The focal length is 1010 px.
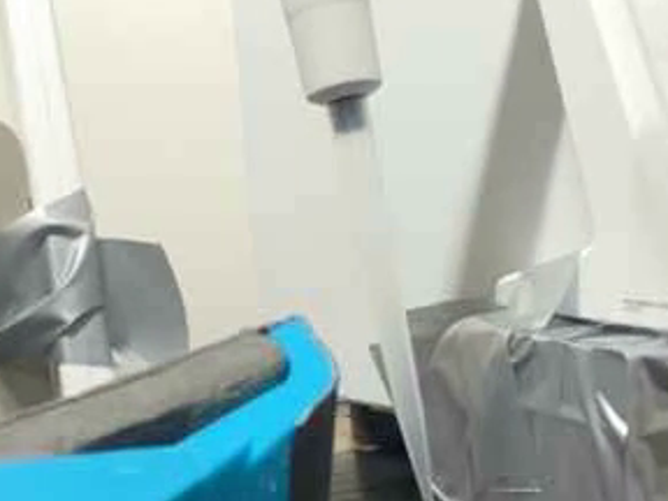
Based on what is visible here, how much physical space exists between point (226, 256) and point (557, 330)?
77.5cm

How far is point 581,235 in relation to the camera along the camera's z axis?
548 millimetres

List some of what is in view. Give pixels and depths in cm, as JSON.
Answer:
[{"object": "pipette", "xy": [328, 5], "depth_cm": 40.9}]

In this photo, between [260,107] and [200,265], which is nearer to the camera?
[260,107]

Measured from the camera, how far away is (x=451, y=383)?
56.7 cm

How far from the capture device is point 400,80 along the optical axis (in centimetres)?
64.0

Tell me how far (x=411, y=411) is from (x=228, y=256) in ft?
2.36

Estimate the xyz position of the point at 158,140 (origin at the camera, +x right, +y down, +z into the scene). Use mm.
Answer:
(-211, -134, 1206)

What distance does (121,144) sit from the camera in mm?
1182

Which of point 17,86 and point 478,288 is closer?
point 17,86

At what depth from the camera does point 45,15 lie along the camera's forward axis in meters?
0.39

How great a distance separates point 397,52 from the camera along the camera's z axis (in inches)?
25.18

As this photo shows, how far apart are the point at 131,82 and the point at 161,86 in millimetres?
39

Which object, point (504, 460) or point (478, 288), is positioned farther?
point (478, 288)

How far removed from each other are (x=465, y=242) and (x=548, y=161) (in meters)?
0.07

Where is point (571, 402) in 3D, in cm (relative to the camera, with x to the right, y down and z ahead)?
(10.3, 6.7, 47.4)

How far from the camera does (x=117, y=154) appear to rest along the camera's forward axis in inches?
46.38

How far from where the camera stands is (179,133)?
4.000 ft
